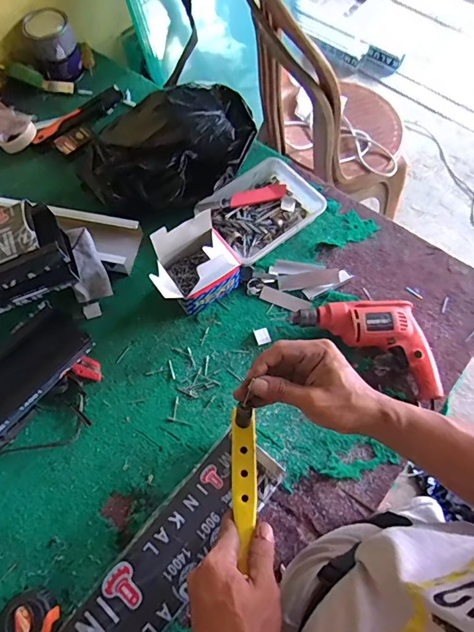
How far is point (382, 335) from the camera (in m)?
0.72
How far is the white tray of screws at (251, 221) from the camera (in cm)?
86.2
